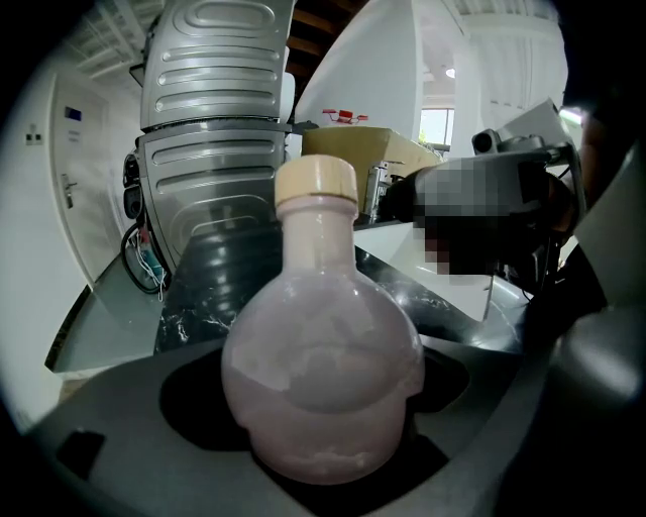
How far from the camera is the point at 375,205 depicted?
44.8cm

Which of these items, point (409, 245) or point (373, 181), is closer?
point (373, 181)

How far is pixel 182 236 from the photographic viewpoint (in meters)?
0.422

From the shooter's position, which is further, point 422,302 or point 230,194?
point 230,194

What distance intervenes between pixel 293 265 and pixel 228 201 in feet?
1.770

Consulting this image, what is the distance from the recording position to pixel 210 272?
173mm

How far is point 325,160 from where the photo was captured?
77 mm

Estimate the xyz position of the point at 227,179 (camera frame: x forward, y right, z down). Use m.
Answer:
(0.429, -0.321, -0.274)

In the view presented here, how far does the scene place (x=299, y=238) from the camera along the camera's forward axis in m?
0.081

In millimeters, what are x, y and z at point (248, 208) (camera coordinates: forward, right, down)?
(521, -276, -194)

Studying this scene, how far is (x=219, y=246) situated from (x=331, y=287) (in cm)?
24.5

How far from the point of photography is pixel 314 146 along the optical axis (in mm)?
645

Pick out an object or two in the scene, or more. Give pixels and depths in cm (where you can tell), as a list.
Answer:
- cardboard box (390,151): 40.8 cm
- ribbed metal appliance (212,151): 35.8 cm
- round pale pink bottle (321,374)

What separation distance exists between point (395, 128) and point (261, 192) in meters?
0.971

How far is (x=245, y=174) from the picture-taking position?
1.495 ft

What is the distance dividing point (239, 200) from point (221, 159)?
155 mm

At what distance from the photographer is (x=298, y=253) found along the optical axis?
0.081 meters

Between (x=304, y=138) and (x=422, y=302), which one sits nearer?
(x=422, y=302)
